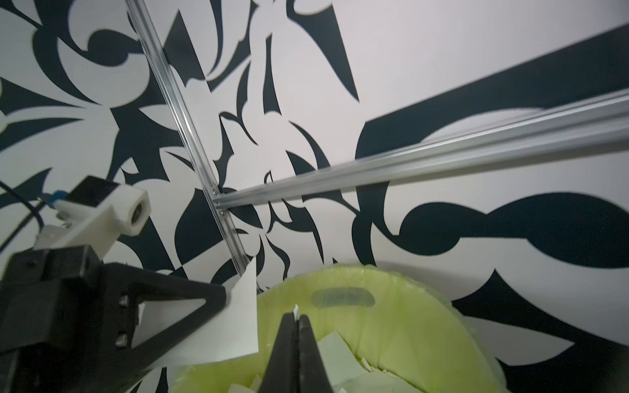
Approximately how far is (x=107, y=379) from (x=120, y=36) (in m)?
0.688

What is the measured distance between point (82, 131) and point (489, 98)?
0.692m

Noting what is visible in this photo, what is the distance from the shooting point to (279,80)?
370 millimetres

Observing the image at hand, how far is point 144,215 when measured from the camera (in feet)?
0.628

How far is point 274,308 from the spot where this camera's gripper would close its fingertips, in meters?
0.218

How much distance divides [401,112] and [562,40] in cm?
13.2

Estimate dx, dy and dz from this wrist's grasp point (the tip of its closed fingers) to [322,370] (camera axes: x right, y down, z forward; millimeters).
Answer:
(5, -4, -31)

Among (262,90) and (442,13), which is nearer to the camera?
(442,13)

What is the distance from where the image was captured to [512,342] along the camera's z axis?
28.9cm

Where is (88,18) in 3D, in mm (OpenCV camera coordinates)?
(-468, -367, 481)

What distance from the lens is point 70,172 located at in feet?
1.451

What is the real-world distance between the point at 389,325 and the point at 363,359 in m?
0.074

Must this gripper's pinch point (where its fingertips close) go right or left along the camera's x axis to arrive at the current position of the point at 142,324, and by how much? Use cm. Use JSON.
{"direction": "left", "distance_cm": 9.9}

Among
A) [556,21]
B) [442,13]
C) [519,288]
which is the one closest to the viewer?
[556,21]

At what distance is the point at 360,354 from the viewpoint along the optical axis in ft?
0.976

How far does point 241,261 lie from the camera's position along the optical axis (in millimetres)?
669

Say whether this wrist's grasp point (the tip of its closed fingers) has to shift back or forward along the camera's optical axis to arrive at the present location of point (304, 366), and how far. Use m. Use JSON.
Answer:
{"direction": "back", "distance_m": 0.030}

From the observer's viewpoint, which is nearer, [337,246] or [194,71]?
[337,246]

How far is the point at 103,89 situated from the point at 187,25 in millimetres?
232

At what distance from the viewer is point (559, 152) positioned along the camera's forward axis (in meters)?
0.206

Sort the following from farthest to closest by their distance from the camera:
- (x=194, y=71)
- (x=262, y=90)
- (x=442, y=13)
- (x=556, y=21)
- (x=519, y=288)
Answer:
1. (x=194, y=71)
2. (x=262, y=90)
3. (x=519, y=288)
4. (x=442, y=13)
5. (x=556, y=21)

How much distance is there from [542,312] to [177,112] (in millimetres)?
767

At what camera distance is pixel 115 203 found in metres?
0.161

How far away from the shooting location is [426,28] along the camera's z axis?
231 mm

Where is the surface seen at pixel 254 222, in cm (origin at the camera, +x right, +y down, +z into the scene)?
(-12.6, 6.0, 57.7)

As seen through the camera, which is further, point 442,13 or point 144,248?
point 144,248

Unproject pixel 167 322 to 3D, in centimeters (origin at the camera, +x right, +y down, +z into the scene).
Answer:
(-8.5, 7.3, 13.9)
